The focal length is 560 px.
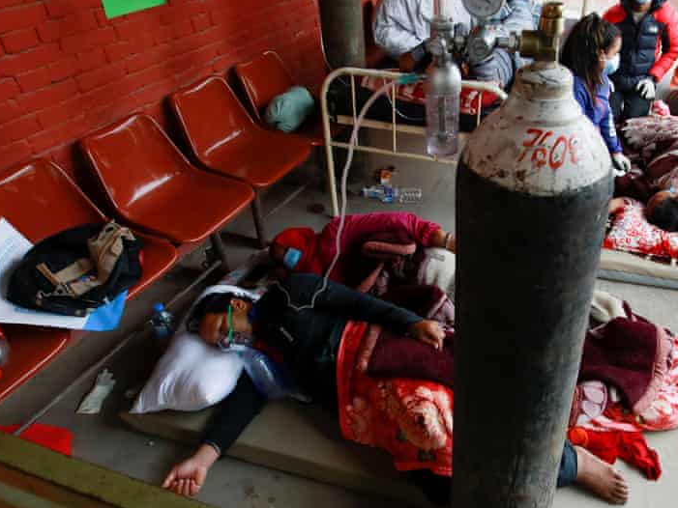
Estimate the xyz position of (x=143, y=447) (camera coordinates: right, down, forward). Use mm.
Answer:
(-739, 733, 2097)

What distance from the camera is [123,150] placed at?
272 cm

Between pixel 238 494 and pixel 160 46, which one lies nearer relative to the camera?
pixel 238 494

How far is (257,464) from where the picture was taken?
1.99 metres

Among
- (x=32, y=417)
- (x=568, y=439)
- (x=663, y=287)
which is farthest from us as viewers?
(x=663, y=287)

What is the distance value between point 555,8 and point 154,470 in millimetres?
1931

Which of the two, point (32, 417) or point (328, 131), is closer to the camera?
point (32, 417)

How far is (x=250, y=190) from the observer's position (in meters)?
2.72

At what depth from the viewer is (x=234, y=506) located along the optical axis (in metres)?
1.87

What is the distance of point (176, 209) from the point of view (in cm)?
266

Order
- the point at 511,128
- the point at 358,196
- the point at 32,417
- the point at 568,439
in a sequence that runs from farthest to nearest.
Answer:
the point at 358,196
the point at 32,417
the point at 568,439
the point at 511,128

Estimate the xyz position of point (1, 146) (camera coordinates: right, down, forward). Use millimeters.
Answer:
(-1429, -456, 2371)

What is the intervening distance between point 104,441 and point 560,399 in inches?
70.5

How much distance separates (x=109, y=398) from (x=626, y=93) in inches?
142

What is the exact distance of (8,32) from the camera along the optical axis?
2315 mm

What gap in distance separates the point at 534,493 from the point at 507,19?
419 cm

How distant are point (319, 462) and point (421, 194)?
2011 millimetres

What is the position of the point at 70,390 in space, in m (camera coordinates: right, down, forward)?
(-1.14, 0.58, 2.36)

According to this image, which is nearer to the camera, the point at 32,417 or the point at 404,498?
the point at 404,498

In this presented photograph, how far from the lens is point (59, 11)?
8.16 feet

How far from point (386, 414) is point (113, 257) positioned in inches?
47.1

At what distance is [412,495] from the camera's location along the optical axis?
178cm

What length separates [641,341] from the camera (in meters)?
1.88
